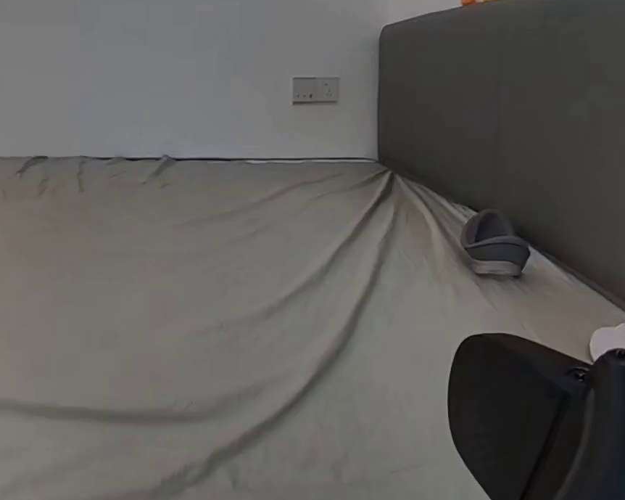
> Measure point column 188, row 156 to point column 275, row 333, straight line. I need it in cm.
Around 108.0 centimeters.
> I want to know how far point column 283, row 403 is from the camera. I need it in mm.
About 433 millimeters from the camera.
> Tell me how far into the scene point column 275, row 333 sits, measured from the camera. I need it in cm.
Somewhere near 54.5 centimeters.
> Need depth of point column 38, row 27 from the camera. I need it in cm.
The depth is 109.1 centimeters.
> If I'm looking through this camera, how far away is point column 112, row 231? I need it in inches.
Roughly 30.9 inches.
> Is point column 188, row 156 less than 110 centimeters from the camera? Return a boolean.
false
